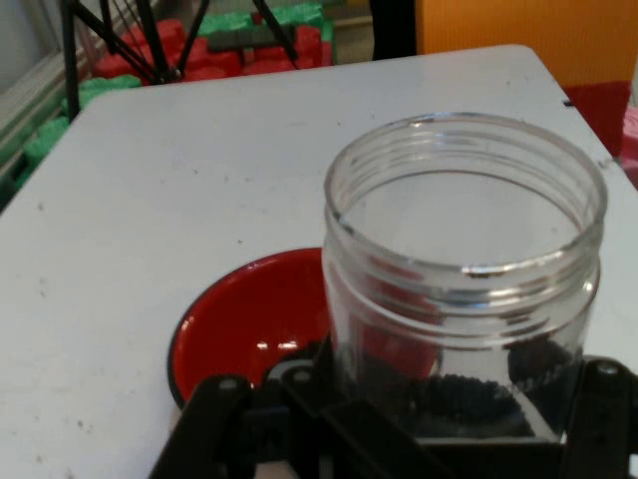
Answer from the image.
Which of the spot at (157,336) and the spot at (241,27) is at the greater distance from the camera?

It would be the spot at (241,27).

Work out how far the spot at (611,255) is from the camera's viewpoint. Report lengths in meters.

That's 0.442 meters.

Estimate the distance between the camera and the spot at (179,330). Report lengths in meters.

Close to 0.354 meters.

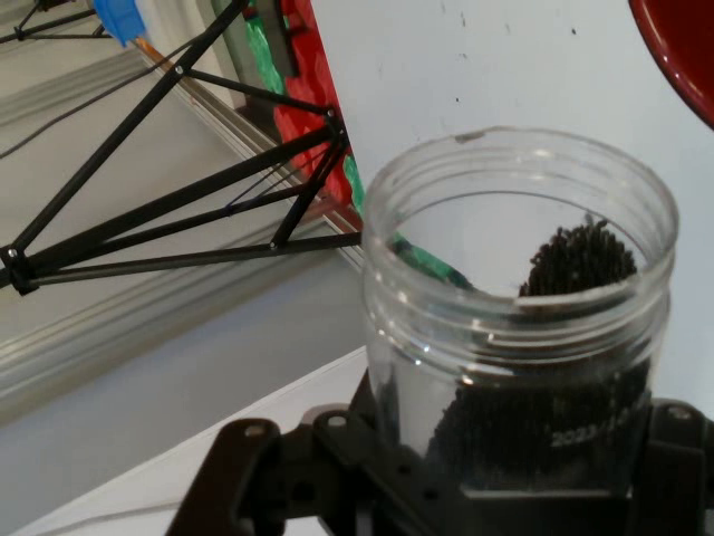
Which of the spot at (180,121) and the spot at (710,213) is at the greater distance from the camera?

It would be the spot at (180,121).

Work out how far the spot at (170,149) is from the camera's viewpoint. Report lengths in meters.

That's 1.766 meters.

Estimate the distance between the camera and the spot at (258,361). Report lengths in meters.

Close to 0.931 meters.

